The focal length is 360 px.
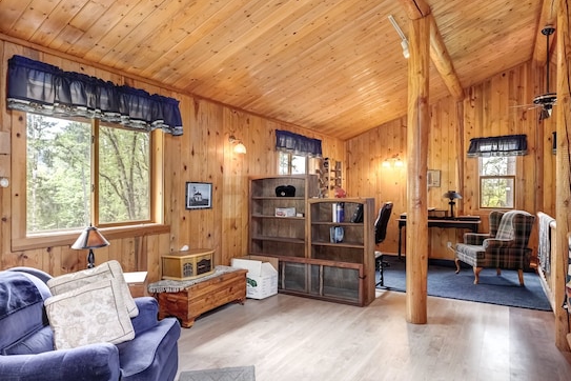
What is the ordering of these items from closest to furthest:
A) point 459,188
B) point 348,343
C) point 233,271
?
1. point 348,343
2. point 233,271
3. point 459,188

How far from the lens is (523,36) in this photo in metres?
5.19

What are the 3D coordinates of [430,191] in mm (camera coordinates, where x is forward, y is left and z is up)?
(6926, -2888, -14)

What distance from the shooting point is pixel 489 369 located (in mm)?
2506

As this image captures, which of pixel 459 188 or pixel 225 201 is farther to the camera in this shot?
pixel 459 188

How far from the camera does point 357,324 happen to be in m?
3.48

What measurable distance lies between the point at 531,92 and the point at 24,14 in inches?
280

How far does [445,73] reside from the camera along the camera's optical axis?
532 cm

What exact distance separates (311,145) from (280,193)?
193 cm

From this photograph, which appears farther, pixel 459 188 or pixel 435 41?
pixel 459 188

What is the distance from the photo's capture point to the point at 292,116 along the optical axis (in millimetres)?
5874

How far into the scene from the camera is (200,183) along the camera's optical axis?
440 cm

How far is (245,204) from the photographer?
5124mm

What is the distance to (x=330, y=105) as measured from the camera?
5900 millimetres

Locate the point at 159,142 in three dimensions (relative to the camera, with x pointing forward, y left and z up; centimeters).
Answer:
(401, 138, 52)

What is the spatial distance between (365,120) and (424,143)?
3.55m

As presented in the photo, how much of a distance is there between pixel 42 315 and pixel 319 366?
6.02 ft

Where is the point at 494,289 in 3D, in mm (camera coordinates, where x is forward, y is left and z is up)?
(4625, -2829, -1343)

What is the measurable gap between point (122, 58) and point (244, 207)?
7.92 feet

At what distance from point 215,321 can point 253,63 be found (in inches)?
112

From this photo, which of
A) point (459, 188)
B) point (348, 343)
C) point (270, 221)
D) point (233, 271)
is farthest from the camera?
point (459, 188)

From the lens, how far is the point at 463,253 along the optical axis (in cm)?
543

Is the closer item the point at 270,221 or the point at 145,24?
the point at 145,24
